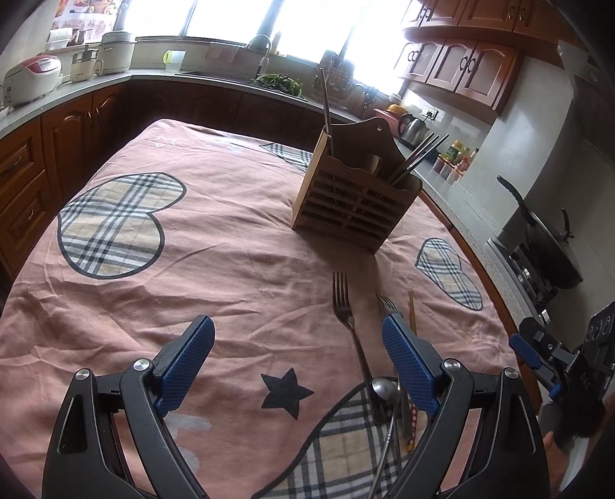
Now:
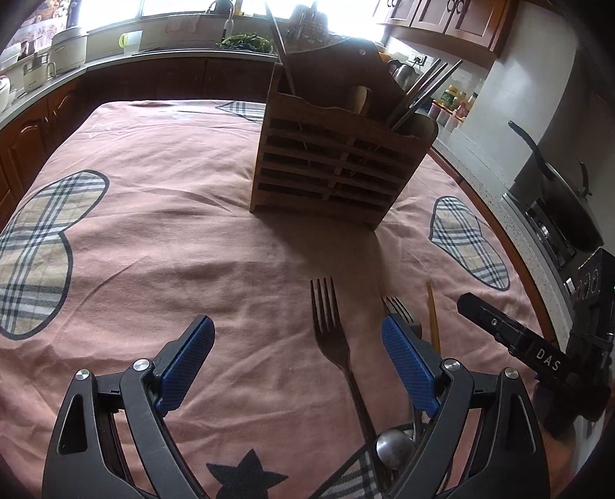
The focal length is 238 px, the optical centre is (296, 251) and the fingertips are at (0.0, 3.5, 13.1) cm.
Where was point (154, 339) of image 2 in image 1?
[232, 291]
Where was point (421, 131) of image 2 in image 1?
[411, 186]
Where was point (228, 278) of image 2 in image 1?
[281, 265]
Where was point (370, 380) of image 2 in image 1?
[367, 340]
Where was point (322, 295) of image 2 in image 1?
[338, 285]
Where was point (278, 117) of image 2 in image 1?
[323, 171]
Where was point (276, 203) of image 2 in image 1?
[311, 226]
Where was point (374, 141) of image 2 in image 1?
[379, 191]
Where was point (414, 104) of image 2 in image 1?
[410, 167]
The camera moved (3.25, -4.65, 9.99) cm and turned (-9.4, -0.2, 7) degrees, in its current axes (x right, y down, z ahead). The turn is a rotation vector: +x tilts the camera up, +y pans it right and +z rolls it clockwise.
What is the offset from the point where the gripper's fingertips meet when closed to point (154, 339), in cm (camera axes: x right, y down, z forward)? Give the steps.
Match in image 1: (232, 291)
Lens distortion: too large to triangulate
Estimated depth ≈ 12.4 cm
Right of the camera ≈ -9.0 cm
Down from the camera ≈ 5.5 cm
Offset = (right, down, depth) - fingertips = (-9.0, 5.5, 12.4) - (0.0, 3.5, 13.1) = (-9.0, 2.0, -0.7) cm
Between the fingers? no
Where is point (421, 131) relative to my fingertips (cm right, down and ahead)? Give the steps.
Match in image 1: (411, 186)
Lens distortion: too large to triangulate
Estimated depth ≈ 17.5 cm
Right of the camera ≈ 11.4 cm
Down from the camera ≈ -11.0 cm
Offset = (right, down, depth) - fingertips = (11.4, -11.0, 17.5) - (0.0, 3.5, 13.1) = (11.4, -14.5, 4.4) cm
Between the fingers? no
